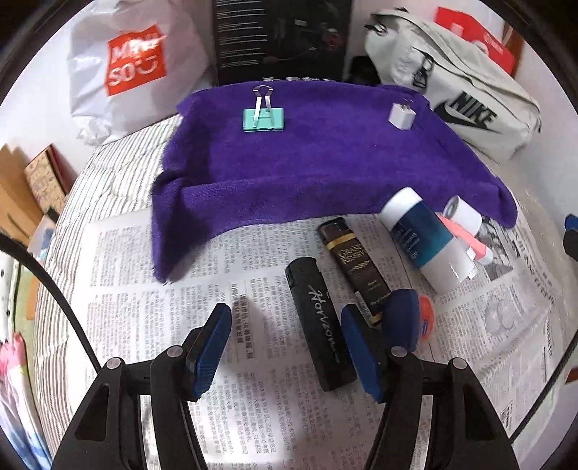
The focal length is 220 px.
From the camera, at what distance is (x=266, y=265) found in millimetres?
144

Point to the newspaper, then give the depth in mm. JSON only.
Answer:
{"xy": [252, 289], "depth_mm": 136}

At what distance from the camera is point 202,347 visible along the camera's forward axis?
77mm

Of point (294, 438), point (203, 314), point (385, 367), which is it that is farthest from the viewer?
point (203, 314)

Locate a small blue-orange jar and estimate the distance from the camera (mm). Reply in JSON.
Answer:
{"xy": [412, 314], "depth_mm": 100}

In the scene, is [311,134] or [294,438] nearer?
[294,438]

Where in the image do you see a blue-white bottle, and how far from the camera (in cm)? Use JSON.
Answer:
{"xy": [422, 238], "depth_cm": 12.4}

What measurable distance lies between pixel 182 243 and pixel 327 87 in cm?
27.1

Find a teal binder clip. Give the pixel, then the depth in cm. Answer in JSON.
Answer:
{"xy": [263, 118], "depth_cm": 20.8}

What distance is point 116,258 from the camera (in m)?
0.14

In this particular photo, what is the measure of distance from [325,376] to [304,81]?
318 millimetres

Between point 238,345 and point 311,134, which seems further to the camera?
point 311,134

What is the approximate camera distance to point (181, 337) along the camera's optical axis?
119 mm

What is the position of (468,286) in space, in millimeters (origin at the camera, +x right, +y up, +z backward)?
(151, -29, -135)

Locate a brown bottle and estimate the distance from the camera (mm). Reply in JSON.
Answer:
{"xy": [356, 263], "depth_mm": 136}

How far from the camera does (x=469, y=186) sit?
14.3 centimetres

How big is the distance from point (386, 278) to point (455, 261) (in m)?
0.05

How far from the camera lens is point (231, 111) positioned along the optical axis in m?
0.23

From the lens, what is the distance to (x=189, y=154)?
162mm

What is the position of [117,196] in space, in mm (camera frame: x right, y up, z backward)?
(-179, 59, -181)

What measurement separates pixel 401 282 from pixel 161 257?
6.17 inches

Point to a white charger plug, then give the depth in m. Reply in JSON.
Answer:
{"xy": [401, 115], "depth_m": 0.222}

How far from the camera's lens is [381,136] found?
8.74 inches
